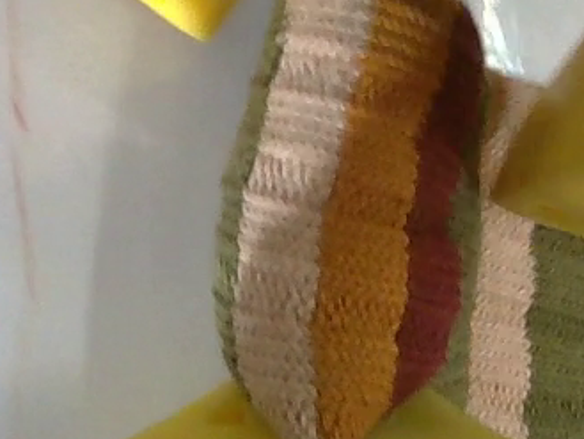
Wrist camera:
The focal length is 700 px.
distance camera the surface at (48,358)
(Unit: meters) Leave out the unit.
0.10
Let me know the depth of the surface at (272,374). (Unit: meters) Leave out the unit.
0.07
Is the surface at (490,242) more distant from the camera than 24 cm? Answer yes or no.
no
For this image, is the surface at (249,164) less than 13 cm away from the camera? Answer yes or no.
yes
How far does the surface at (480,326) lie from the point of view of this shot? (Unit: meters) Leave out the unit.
0.10
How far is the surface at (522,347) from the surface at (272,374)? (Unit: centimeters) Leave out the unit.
5
